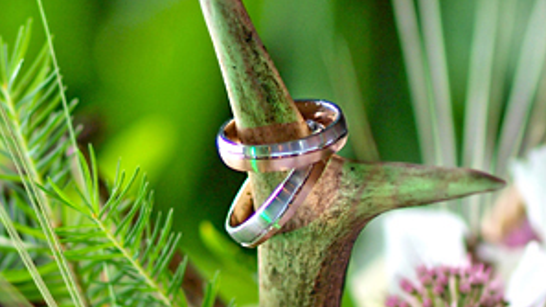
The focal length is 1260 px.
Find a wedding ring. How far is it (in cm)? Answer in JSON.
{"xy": [287, 151], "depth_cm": 18.0}
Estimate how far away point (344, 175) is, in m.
0.189
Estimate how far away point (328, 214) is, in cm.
19.2
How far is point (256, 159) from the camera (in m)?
0.181
